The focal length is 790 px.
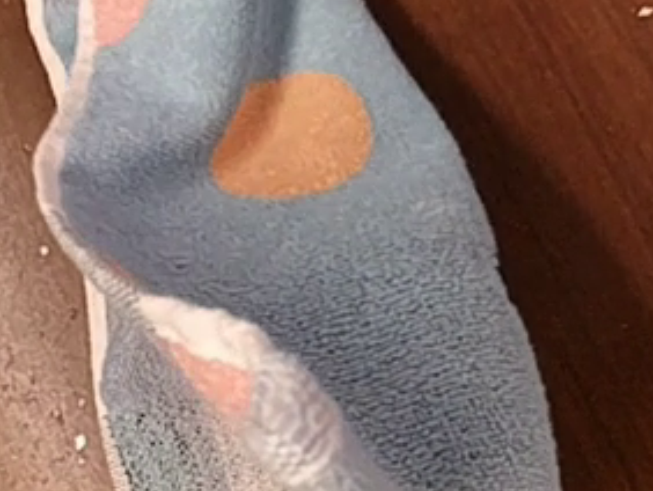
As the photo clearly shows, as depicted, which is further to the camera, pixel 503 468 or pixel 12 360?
pixel 12 360

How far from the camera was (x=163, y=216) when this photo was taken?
20.2 centimetres

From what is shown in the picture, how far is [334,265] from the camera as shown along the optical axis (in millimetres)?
194

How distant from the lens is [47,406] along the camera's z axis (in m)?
0.238

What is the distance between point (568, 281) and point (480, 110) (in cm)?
6.0

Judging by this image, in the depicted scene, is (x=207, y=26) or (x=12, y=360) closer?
(x=207, y=26)

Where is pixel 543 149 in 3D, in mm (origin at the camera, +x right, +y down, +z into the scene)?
(67, -29, 234)

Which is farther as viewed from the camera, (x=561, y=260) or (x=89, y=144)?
(x=561, y=260)

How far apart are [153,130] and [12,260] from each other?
79 mm

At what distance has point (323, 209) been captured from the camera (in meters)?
0.202

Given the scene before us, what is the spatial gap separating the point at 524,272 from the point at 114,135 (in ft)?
0.408

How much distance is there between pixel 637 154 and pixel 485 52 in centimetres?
5.9

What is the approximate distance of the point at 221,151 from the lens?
0.682 feet

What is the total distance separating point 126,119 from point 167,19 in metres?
0.031

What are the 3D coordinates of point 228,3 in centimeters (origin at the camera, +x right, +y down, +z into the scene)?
(-2.8, -6.6, 20.9)

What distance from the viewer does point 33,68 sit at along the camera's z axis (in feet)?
0.834

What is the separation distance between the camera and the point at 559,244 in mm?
230

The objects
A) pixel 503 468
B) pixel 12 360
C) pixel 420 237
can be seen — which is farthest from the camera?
pixel 12 360

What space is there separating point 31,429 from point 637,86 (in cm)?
22.4

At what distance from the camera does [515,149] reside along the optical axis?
0.235 metres

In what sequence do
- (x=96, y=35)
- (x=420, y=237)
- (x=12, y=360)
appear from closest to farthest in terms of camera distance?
(x=420, y=237), (x=96, y=35), (x=12, y=360)

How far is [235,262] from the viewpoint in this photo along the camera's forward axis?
0.196m

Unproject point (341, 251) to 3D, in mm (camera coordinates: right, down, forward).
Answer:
(4, 1, 196)
